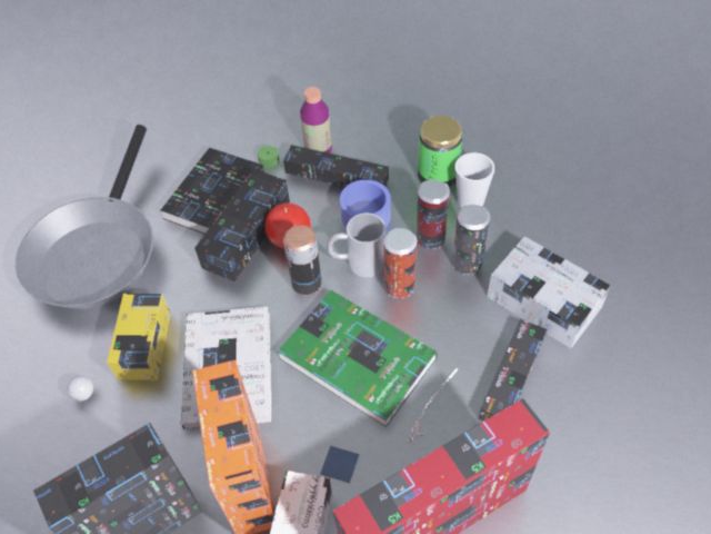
the box at column 233, row 448 range from camera ... 3.1 feet
closest to lens, the tile at column 340, row 464 or the gear at column 268, row 156 ... the tile
the book at column 208, row 189 observed depth ... 4.7 feet
farther of the surface at column 3, row 49 and the surface at column 321, row 161 ... the surface at column 3, row 49
the surface at column 143, row 369 depth value ... 4.0 feet
estimated depth of the surface at column 310, row 235 ... 4.0 feet
